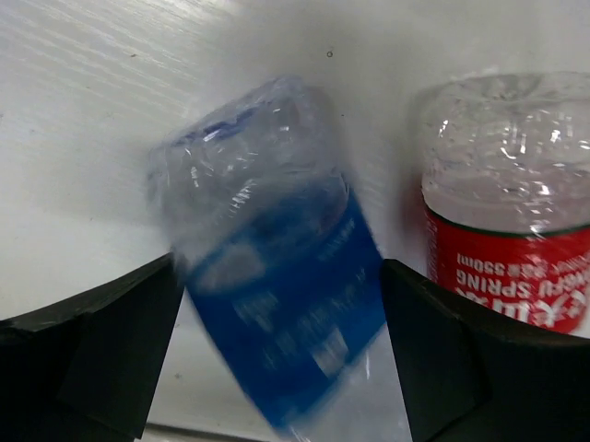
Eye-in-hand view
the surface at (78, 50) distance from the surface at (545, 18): 6.9 in.
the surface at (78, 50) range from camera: 5.0 in.
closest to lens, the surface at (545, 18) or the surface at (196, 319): The surface at (545, 18).
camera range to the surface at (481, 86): 5.9 in.
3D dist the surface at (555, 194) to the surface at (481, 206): 0.8 in.
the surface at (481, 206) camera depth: 4.7 in.
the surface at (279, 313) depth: 5.1 in.
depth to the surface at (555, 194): 4.4 in.
